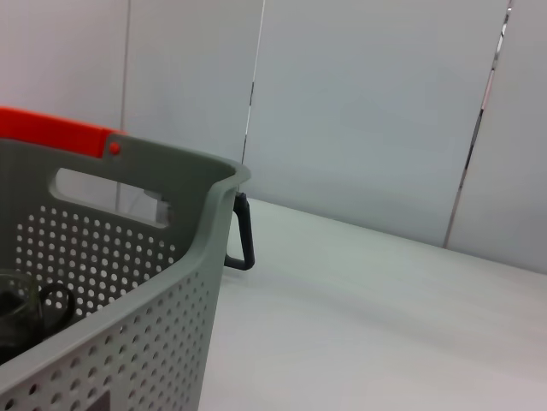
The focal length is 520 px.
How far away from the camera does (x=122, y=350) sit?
237 millimetres

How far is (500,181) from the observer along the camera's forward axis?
2.728ft

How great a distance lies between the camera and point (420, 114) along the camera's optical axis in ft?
2.79

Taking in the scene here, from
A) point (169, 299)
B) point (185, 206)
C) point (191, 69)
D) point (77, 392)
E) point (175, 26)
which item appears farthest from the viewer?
point (191, 69)

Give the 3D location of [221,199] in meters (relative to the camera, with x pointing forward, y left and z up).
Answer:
(0.286, 0.025, 0.005)

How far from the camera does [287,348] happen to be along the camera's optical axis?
0.50 metres

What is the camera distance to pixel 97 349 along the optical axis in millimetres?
218

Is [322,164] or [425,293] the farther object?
[322,164]

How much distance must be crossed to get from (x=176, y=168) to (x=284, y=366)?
0.696ft

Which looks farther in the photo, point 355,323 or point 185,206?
point 355,323

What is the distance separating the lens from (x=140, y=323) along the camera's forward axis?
246mm

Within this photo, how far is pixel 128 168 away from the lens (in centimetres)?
39.3

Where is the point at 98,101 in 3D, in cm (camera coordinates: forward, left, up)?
(57.2, 18.4, 11.7)

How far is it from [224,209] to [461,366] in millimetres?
345

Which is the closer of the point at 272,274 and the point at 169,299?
the point at 169,299

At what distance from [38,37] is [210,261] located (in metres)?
0.31

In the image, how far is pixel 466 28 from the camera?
2.630 feet

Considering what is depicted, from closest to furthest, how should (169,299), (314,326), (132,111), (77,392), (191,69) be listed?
1. (77,392)
2. (169,299)
3. (314,326)
4. (132,111)
5. (191,69)

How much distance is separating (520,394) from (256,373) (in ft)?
0.82

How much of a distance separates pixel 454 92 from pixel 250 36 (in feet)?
1.15

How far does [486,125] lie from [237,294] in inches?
19.59

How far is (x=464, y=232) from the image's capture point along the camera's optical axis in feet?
2.85

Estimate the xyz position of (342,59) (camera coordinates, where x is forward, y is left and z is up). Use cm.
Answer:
(87.5, -12.5, 25.0)
